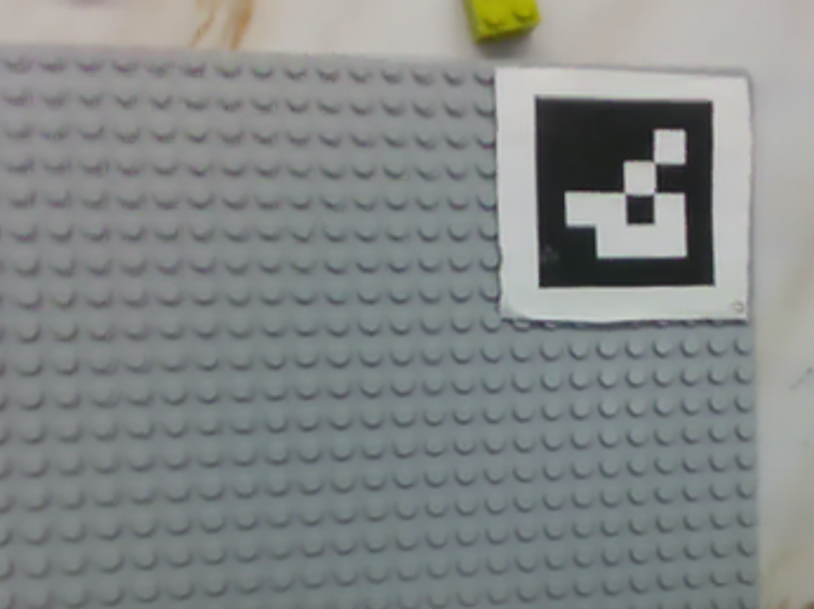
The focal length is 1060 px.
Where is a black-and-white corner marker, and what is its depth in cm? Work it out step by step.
Location: (626, 149)
Endpoints: (499, 195), (749, 195)
Apparent size = 749 - 499 = 250 px
Actual size ≈ 7.0 cm
Distance from the camera = focal length * actual size / apparent size = 1060 * 7.0 / 250 = 29.7 cm
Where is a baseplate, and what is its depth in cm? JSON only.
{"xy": [165, 447], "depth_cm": 26.0}
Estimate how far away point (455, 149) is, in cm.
27.5
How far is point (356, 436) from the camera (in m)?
0.271
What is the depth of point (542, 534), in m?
0.283
